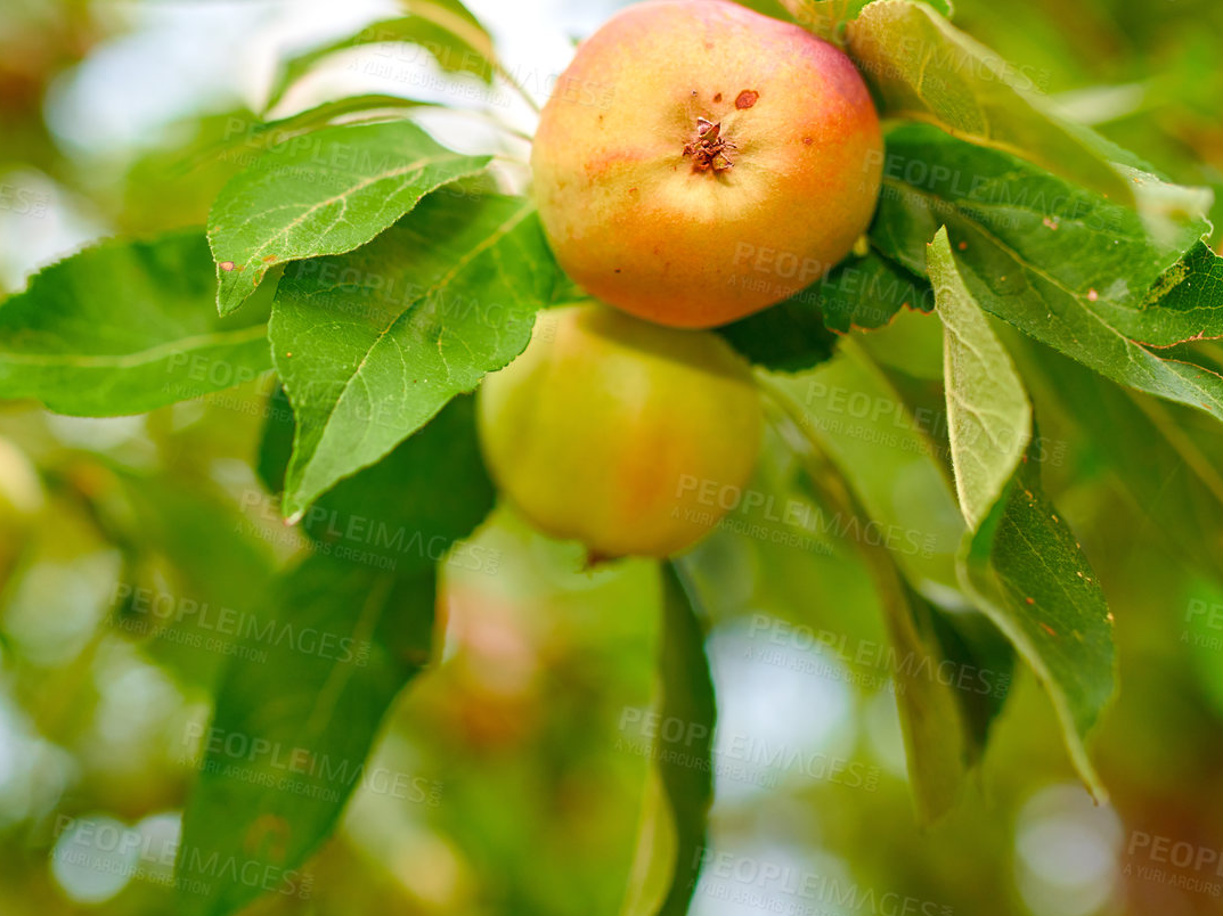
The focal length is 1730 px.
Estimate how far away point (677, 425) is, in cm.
31.0
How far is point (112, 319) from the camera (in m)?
0.31
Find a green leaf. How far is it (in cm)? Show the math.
Position in the image: (1016, 521)
Opposite edges: (939, 234), (1102, 792)
Size in the image = sqrt((1102 - 939)**2 + (792 - 234)**2) = 581 px
Actual size ~ 8.2 cm
Depth = focal length * actual size / size in the image = 1730 * 8.2 / 581 = 24.4 cm
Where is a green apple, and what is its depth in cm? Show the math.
Position in the image: (621, 431)
Opposite edges: (478, 409), (758, 452)
Size in the image = sqrt((758 - 478)**2 + (452 - 409)**2) = 283 px
Actual size ~ 5.2 cm
Depth = focal length * actual size / size in the image = 1730 * 5.2 / 283 = 31.8 cm
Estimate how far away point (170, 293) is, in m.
0.32
